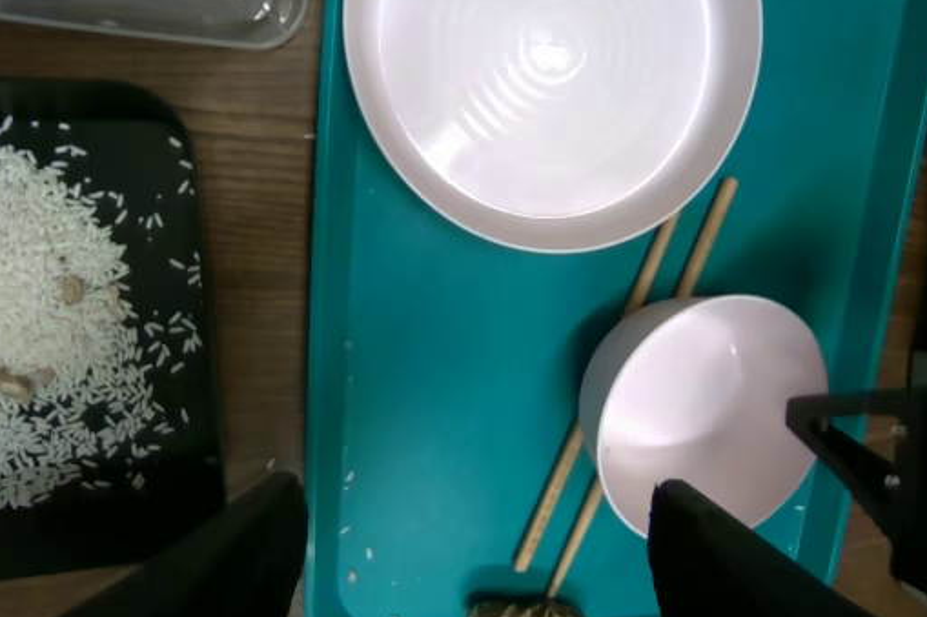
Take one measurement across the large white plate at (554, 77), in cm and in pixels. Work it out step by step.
Real size ≈ 17.5 cm
Edges: (361, 108), (747, 108)
Apparent size = 747 - 361 = 386 px
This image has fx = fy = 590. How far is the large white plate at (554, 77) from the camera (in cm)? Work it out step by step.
Distance = focal length × real size / apparent size = 590 × 17.5 / 386 = 26.7 cm
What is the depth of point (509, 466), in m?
0.30
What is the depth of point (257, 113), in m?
0.25
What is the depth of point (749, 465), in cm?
29.2
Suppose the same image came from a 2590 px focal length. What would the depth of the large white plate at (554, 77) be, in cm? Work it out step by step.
Distance = focal length × real size / apparent size = 2590 × 17.5 / 386 = 117.4 cm
